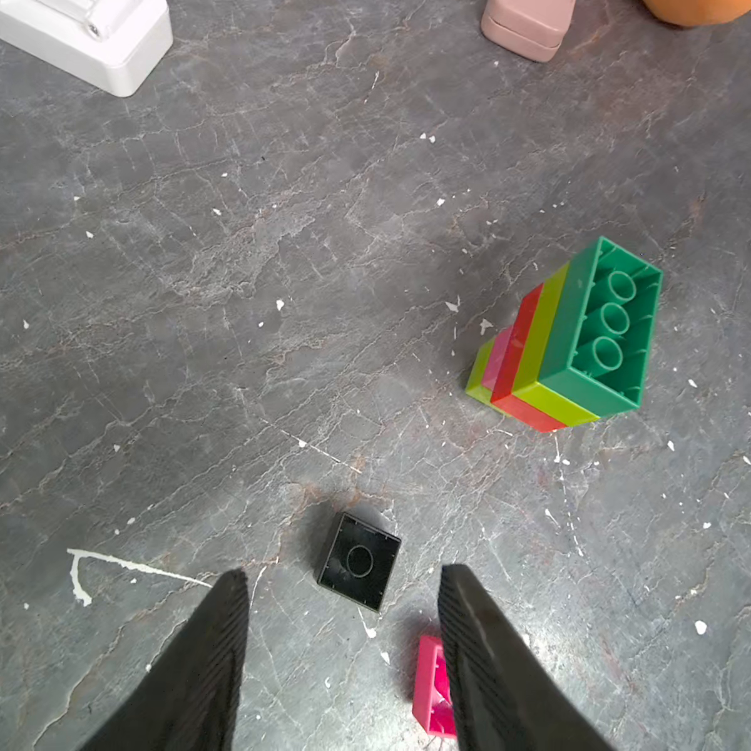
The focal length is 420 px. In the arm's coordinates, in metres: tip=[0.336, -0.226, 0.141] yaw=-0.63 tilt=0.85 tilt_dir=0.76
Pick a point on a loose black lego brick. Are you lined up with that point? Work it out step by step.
Loose black lego brick: at (357, 563)
Spot straight below the gripper: (297, 561)
Gap right in the image: about 0.026 m
Gap up in the image: about -0.001 m
Image right, in the arm's axes = (cos(yaw), sin(yaw)) = (cos(-0.63), sin(-0.63)) = (0.808, -0.589)
Image up, in the arm's axes = (-sin(yaw), cos(yaw)) = (0.589, 0.808)
Move = gap right * image right + gap up * image up = 0.026 * (0.808, -0.589) + (-0.001) * (0.589, 0.808) = (0.020, -0.016) m
New position = tip + move = (0.336, -0.226) + (0.020, -0.016) = (0.356, -0.242) m
Length of the move = sqrt(0.020^2 + (-0.016)^2) = 0.026 m
Lined up (within 0.02 m)? 0.026 >= 0.02, so no
